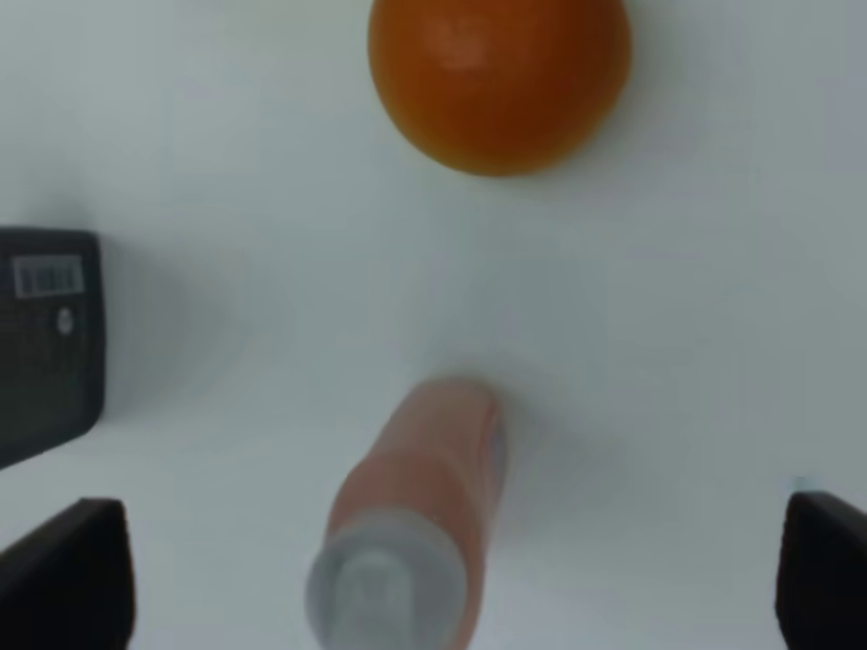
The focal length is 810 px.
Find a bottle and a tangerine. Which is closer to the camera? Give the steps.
Bottle: pixel (396, 578), depth ≈ 14.1 cm
Tangerine: pixel (495, 87), depth ≈ 19.3 cm
Comparison: 14.1 < 19.3
Answer: bottle
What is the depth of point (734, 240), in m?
0.237
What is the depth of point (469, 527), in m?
0.163
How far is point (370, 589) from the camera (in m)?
0.140
